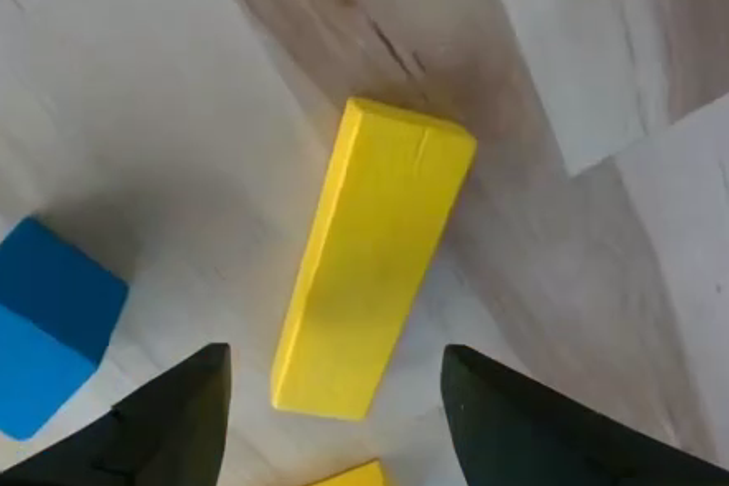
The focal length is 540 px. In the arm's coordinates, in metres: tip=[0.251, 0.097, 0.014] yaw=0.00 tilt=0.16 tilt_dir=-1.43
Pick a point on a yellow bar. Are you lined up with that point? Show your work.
Yellow bar: at (371, 252)
Where the gripper would land: (341, 340)
Error right in the image ≈ 0.005 m
Error up in the image ≈ 0.022 m
Image right, in the arm's axes = (cos(yaw), sin(yaw)) = (cos(0.00), sin(0.00)) = (1.000, 0.000)
Image up, in the arm's axes = (-sin(yaw), cos(yaw)) = (0.000, 1.000)
Move = error right × image right + error up × image up = 0.005 × (1.000, 0.000) + 0.022 × (0.000, 1.000) = (0.005, 0.022) m
New position = tip + move = (0.251, 0.097) + (0.005, 0.022) = (0.256, 0.119) m
Length of the move = √(0.005² + 0.022²) = 0.023 m
Lined up (within 0.02 m)? 0.023 ≥ 0.02, so no
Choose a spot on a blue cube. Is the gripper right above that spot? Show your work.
Blue cube: at (14, 348)
Where the gripper would land: (341, 340)
Error right in the image ≈ -0.065 m
Error up in the image ≈ 0.009 m
Image right, in the arm's axes = (cos(yaw), sin(yaw)) = (cos(0.00), sin(0.00)) = (1.000, 0.000)
Image up, in the arm's axes = (-sin(yaw), cos(yaw)) = (0.000, 1.000)
Move = error right × image right + error up × image up = -0.065 × (1.000, 0.000) + 0.009 × (0.000, 1.000) = (-0.065, 0.009) m
New position = tip + move = (0.251, 0.097) + (-0.065, 0.009) = (0.186, 0.106) m
Length of the move = √((-0.065)² + 0.009²) = 0.066 m
Lined up (within 0.02 m)? 0.066 ≥ 0.02, so no
